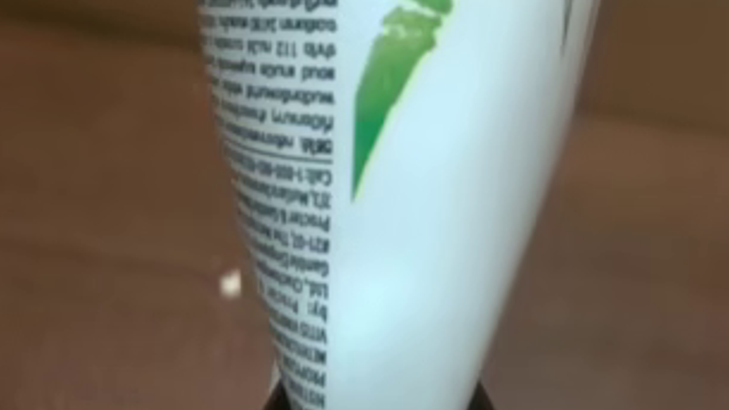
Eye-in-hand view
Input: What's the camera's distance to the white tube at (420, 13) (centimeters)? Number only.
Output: 6.0
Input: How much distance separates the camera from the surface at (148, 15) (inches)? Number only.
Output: 20.7
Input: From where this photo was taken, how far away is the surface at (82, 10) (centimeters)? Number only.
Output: 53.3
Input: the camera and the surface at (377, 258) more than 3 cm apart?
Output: yes
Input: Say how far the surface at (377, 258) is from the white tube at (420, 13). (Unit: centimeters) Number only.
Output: 2.1
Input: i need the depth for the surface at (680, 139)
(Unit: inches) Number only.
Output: 19.1
